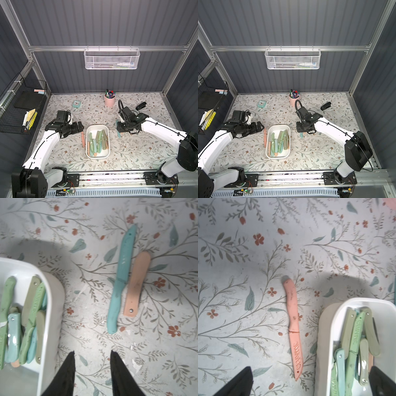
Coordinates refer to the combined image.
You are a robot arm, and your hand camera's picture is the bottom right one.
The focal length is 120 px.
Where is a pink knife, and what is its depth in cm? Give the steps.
Position in the image: (294, 330)
Endpoints: (288, 279), (299, 376)
Apparent span = √((299 - 288)² + (376 - 279)²) = 98 px
Actual span ≈ 16.6 cm
Distance = focal length · actual span / apparent span = 120 · 16.6 / 98 = 20.3 cm
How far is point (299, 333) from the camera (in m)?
0.215
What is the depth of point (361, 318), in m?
0.258
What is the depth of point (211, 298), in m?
0.168
